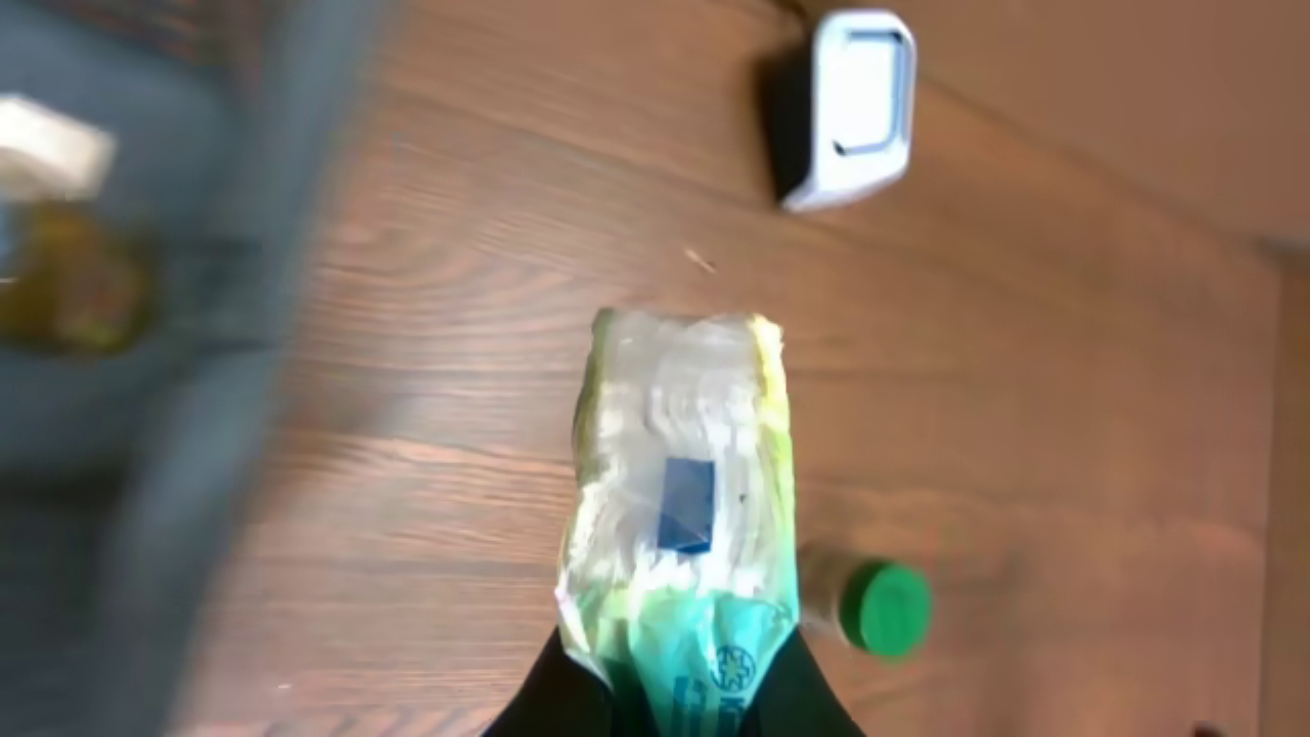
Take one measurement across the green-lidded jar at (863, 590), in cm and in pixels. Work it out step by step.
True span ≈ 6.0 cm
Opposite edges: (851, 643), (872, 557)
Span in pixels = √((872 - 851)² + (643 - 557)²) = 89 px
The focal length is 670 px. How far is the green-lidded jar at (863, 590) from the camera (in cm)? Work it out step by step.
Distance = focal length · true span / span in pixels = 670 · 6.0 / 89 = 45.2 cm
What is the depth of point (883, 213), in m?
0.580
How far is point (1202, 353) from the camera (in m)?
0.817
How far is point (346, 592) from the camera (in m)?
0.385
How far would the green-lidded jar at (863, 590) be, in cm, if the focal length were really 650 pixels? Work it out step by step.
Distance = focal length · true span / span in pixels = 650 · 6.0 / 89 = 43.8 cm
